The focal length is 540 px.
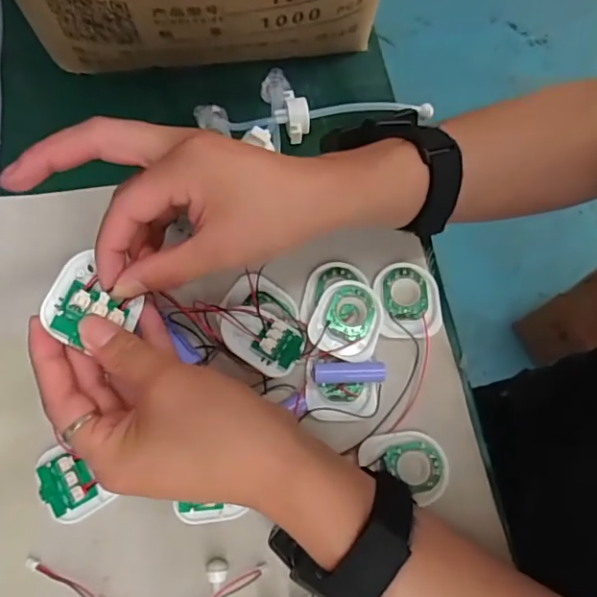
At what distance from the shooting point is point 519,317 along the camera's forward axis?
1.274 m

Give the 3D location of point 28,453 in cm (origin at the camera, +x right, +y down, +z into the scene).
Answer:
(-17.7, 10.2, 34.9)

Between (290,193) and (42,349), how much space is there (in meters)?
0.150

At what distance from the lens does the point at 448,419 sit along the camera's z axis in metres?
0.378

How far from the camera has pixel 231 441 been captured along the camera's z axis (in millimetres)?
243

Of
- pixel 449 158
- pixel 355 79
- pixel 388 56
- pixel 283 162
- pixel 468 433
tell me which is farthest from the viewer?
pixel 388 56

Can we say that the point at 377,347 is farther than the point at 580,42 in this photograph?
No

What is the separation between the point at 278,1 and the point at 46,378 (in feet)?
0.948

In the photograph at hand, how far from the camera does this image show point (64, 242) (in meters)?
0.418

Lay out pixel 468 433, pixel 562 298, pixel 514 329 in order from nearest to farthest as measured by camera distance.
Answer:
pixel 468 433, pixel 562 298, pixel 514 329

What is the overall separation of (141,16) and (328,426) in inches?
12.22

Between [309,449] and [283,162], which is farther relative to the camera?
[283,162]

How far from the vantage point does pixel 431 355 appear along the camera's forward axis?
39.1cm

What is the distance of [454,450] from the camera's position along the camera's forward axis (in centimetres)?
37.0

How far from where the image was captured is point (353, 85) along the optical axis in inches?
18.42

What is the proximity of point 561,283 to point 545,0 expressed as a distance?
94.7 cm

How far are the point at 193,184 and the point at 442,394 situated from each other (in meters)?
0.231

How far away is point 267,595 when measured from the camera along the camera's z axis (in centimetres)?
33.5

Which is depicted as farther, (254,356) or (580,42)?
(580,42)

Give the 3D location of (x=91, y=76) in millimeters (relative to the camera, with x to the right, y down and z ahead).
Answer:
(-183, -196, 470)

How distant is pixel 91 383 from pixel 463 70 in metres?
1.575

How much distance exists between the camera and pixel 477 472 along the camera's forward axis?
0.369m

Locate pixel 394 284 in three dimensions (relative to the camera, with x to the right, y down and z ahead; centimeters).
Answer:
(7.2, -1.0, 40.6)
